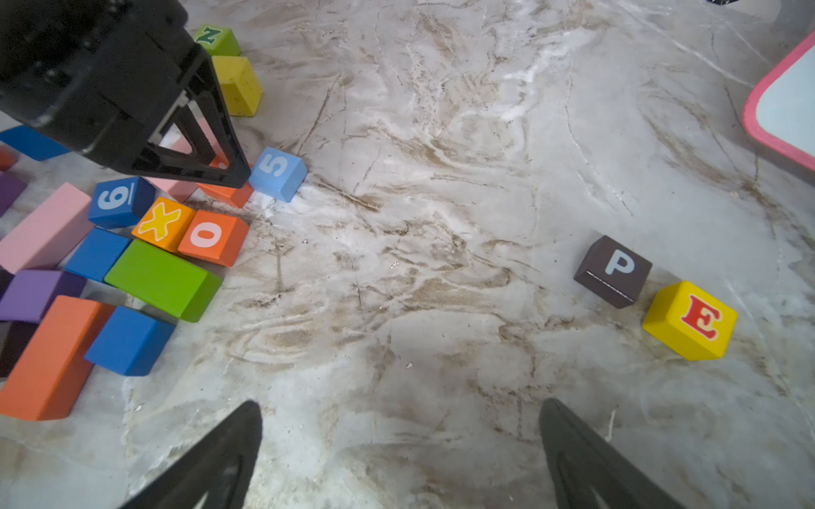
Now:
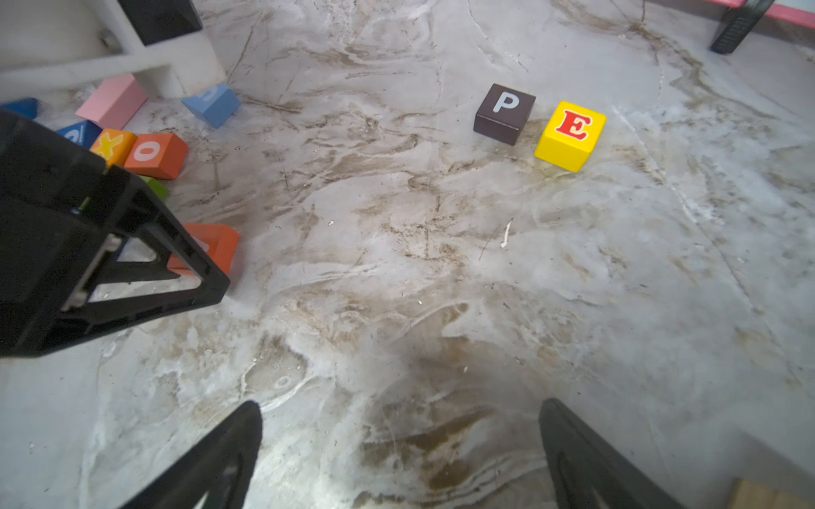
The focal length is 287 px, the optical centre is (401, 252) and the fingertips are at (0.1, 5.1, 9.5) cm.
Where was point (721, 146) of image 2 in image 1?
out of view
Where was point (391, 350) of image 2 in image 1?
out of view
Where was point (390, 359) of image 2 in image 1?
out of view
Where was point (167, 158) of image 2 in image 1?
[228, 246]
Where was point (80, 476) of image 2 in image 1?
out of view
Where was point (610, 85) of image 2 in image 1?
[723, 253]
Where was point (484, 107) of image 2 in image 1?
[594, 262]
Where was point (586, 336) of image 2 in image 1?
out of view
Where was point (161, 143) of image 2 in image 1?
[223, 227]
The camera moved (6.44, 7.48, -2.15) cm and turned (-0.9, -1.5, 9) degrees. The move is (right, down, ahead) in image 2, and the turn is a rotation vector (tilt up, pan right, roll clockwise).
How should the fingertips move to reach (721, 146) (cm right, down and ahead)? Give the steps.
In image 1: out of view, so can't triangulate
Depth ≈ 17.7 cm
Right of the camera ≈ 19.9 cm
Down from the camera ≈ -6.2 cm
Offset = (right, down, depth) - fingertips = (19.9, -6.2, 17.7) - (0.1, 5.1, 9.5) = (19.8, -11.3, 8.2) cm
If I closed now, would that point be between the fingertips? no
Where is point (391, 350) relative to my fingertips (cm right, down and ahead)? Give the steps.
In image 1: out of view, so can't triangulate
Depth ≈ 15.6 cm
Right of the camera ≈ -0.5 cm
Down from the camera ≈ 4.9 cm
Offset = (right, down, depth) - fingertips = (-0.5, 4.9, 15.6) - (0.1, 5.1, 9.5) = (-0.6, -0.2, 6.1) cm
If I closed now, would that point be between the fingertips? no
